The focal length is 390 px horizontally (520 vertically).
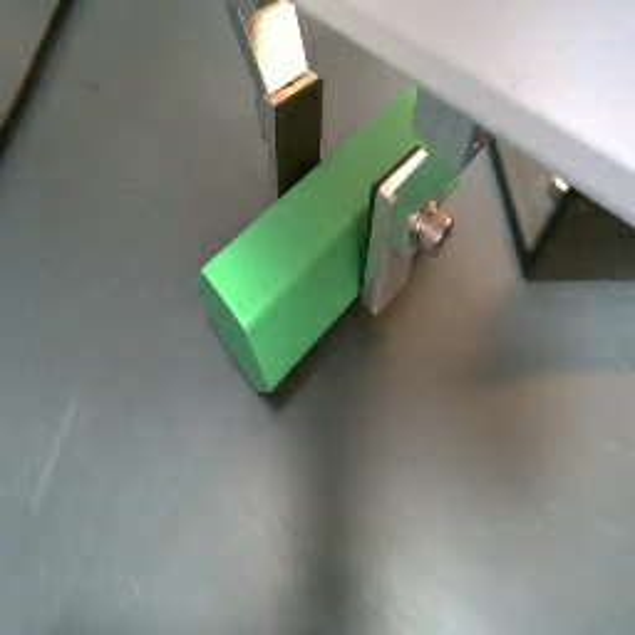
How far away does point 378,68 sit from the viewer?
0.225 m

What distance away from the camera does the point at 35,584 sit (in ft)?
0.395

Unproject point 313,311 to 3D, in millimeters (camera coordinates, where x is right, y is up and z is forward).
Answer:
(1, 2, 140)

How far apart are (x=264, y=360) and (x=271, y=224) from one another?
3.6 cm

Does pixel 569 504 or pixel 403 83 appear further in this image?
pixel 403 83

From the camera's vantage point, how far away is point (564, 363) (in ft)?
0.490

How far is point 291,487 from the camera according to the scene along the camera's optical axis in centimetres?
13.2

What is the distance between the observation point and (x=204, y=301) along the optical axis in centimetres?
14.7

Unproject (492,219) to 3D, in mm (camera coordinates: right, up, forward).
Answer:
(84, 35, 179)

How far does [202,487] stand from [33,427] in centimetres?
6.6

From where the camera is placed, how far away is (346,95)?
21.5 centimetres

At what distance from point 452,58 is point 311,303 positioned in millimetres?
83

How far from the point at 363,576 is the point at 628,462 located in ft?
0.323

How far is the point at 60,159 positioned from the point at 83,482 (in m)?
0.131

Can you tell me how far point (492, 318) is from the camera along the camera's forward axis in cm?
15.8

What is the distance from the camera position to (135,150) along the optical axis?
0.198 metres

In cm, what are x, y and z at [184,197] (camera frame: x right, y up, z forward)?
(-6.0, 4.4, 18.5)

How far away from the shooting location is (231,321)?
0.128 meters

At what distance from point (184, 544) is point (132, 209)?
11.8 cm

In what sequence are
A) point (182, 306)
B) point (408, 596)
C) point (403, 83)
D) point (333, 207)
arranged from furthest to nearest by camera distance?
point (403, 83) → point (182, 306) → point (333, 207) → point (408, 596)

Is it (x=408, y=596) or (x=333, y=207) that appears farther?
(x=333, y=207)

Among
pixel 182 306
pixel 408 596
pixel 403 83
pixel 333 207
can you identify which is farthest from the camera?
pixel 403 83

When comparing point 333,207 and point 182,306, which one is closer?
point 333,207
